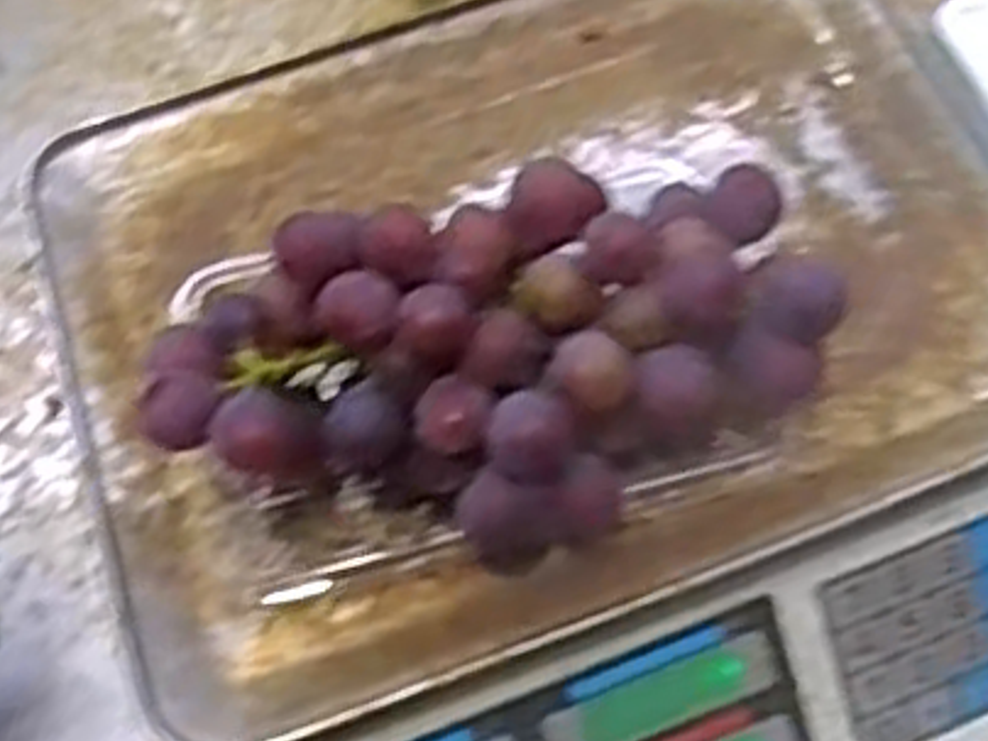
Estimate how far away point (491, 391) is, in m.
0.39
